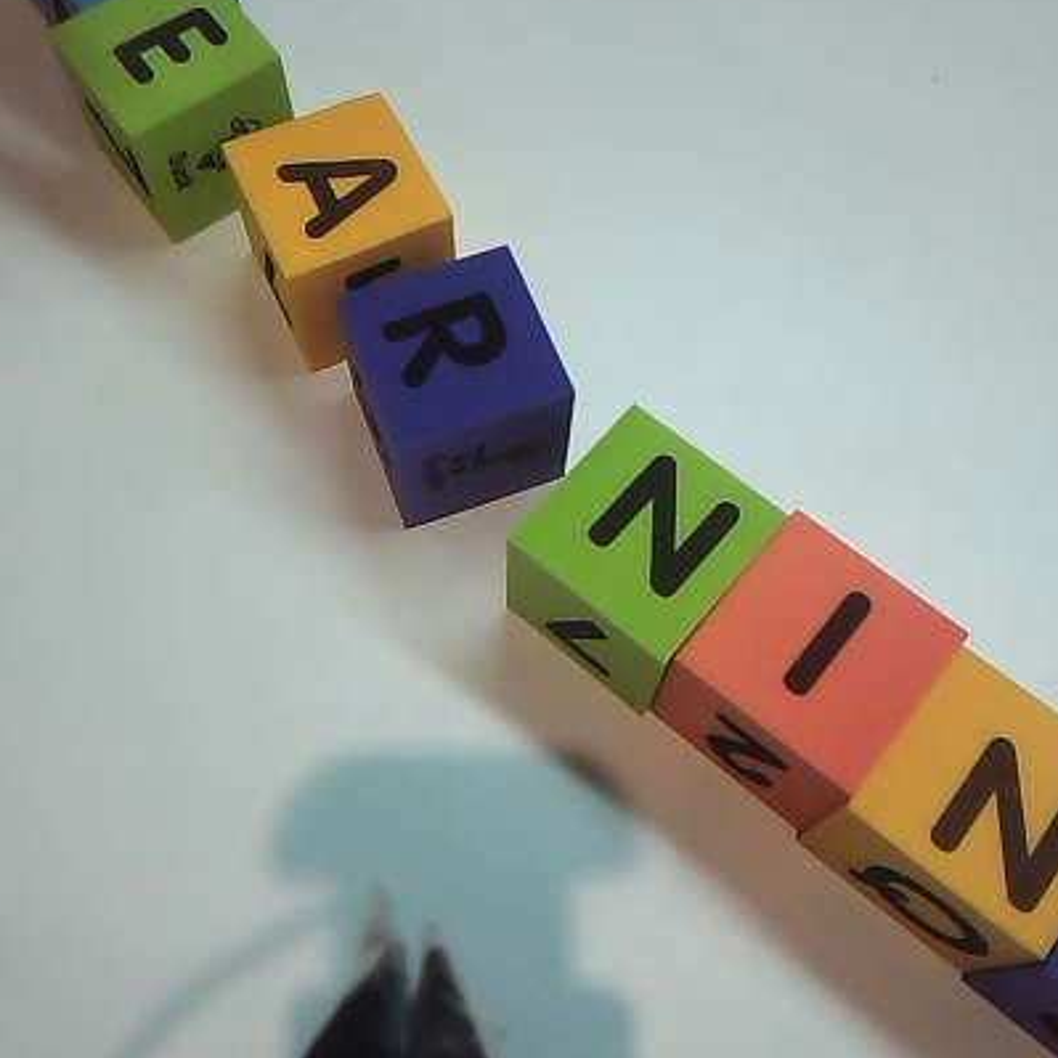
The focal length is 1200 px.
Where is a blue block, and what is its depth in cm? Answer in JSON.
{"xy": [462, 380], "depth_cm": 31.5}
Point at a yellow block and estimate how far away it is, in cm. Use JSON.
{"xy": [993, 810], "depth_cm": 27.3}
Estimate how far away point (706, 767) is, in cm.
32.6
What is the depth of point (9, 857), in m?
0.31
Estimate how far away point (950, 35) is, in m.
0.43
